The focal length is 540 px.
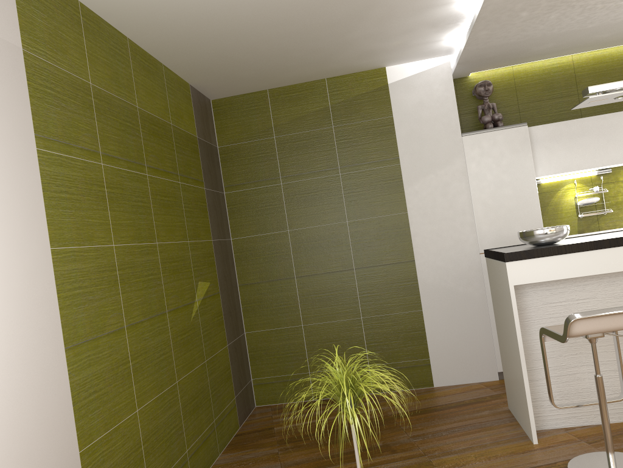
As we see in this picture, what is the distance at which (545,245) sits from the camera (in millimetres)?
3366

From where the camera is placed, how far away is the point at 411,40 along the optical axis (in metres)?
4.05

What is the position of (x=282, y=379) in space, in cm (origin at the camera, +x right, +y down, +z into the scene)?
(-25, 128, 475)

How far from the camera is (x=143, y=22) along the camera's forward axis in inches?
122

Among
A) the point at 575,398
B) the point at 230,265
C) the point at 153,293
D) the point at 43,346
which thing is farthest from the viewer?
the point at 230,265

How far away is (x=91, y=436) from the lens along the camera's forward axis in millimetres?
2295

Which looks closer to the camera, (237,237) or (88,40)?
(88,40)

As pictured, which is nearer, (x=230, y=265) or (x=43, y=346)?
(x=43, y=346)

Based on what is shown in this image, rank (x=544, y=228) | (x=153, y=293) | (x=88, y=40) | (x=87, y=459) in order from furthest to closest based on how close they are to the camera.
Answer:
1. (x=544, y=228)
2. (x=153, y=293)
3. (x=88, y=40)
4. (x=87, y=459)

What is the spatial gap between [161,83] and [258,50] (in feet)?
2.33

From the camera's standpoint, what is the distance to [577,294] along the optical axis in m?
3.33

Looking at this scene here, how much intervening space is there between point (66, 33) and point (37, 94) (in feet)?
1.54

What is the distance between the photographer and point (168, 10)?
118 inches

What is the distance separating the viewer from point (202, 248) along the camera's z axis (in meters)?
4.03

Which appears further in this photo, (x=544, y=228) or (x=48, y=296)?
(x=544, y=228)

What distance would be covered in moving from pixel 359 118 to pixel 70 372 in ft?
10.5

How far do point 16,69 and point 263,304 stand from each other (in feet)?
9.83

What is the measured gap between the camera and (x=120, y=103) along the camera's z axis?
3.04m

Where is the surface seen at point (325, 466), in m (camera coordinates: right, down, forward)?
(0.09, 1.42, 3.30)

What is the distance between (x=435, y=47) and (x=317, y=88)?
3.42 feet

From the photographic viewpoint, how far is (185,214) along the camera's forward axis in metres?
3.77

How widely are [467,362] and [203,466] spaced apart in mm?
2317

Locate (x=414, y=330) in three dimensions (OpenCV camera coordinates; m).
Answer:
(0.88, 0.82, 4.59)
